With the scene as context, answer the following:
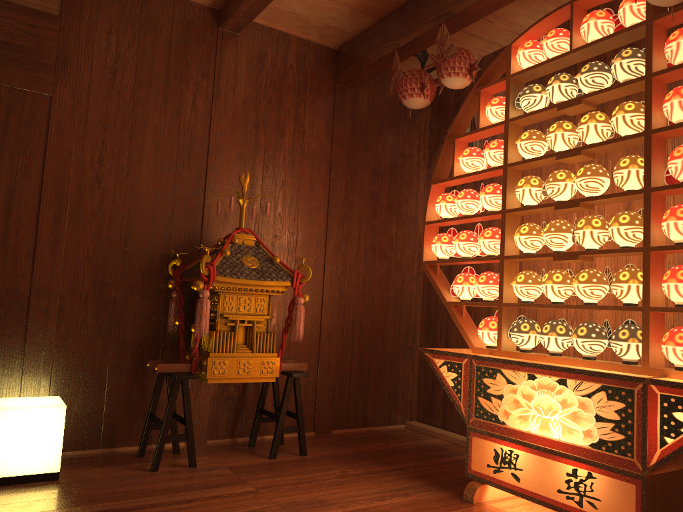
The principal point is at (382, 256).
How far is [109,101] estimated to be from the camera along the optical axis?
10.3 ft

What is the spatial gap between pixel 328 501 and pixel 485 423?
0.75 m

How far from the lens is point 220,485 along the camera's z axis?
102 inches

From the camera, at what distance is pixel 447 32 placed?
2803mm

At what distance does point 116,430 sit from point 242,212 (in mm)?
1313

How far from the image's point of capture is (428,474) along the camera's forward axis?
2.94 metres

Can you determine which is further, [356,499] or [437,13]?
[437,13]

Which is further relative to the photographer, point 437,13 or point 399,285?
point 399,285

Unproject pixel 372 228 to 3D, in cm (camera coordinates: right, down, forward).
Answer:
(-7, -19, 404)

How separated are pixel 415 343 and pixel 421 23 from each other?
2.14 meters

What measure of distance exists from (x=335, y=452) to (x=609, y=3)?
2.87 metres

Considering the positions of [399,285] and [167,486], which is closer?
[167,486]

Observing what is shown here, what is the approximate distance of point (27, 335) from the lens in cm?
287

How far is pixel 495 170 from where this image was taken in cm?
287

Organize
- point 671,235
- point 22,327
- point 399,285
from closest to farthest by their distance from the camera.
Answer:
point 671,235 < point 22,327 < point 399,285

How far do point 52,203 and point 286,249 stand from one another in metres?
1.30

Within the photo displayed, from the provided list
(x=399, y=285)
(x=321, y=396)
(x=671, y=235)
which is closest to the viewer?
(x=671, y=235)

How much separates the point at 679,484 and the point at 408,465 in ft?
4.57

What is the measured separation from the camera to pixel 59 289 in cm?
295

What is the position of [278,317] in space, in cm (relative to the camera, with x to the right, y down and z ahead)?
(-64, 38, 362)

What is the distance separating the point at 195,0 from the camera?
11.2 ft

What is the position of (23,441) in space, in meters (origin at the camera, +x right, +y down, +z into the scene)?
(-1.50, 0.78, 2.47)

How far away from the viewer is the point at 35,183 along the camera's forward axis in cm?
292
